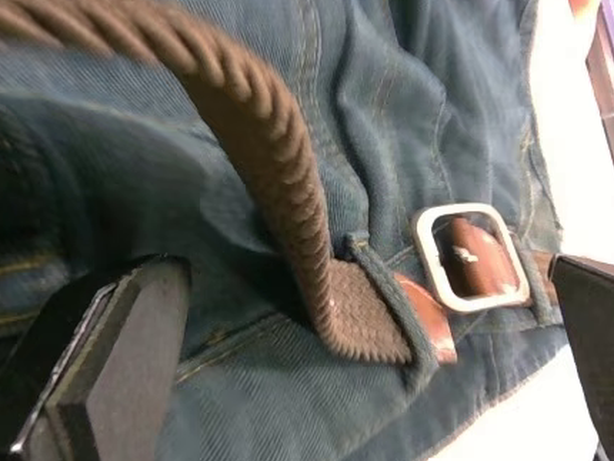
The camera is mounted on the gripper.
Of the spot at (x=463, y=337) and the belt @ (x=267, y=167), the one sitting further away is the spot at (x=463, y=337).
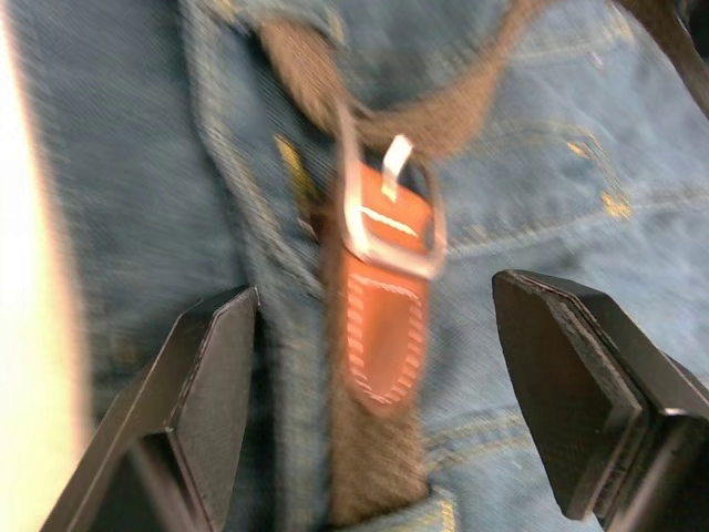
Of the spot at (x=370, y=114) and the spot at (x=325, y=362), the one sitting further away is the spot at (x=370, y=114).
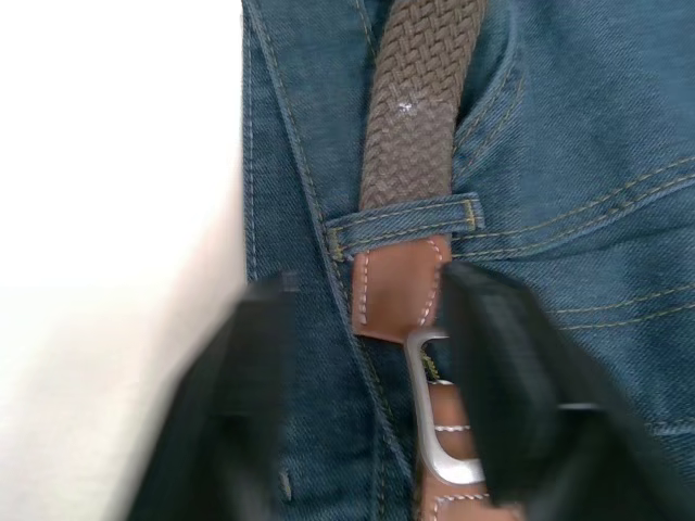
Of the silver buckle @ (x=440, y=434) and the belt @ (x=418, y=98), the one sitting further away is the belt.
